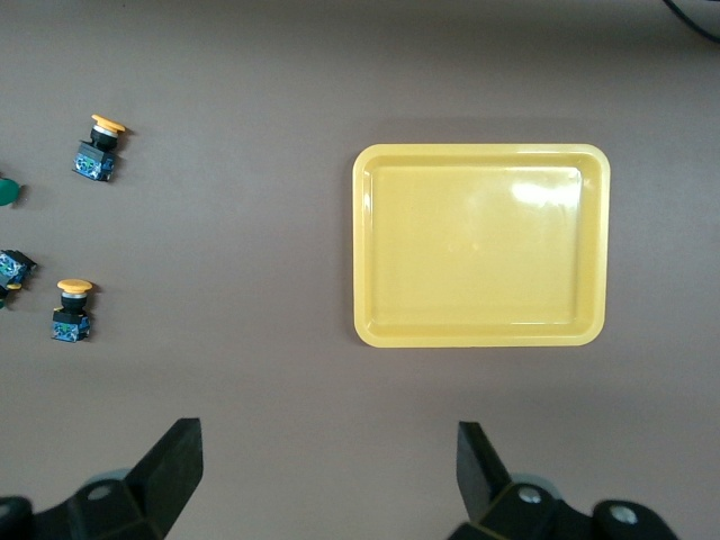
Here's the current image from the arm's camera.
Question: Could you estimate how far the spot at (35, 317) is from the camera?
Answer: Close to 60.3 cm.

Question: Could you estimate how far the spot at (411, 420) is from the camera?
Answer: Close to 61.1 cm.

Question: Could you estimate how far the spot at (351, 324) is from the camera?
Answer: Close to 60.1 cm.

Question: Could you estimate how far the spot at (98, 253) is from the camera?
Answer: Close to 59.6 cm.

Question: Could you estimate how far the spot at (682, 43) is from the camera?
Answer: Close to 57.1 cm.

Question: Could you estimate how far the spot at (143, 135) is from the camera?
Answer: Close to 58.2 cm.

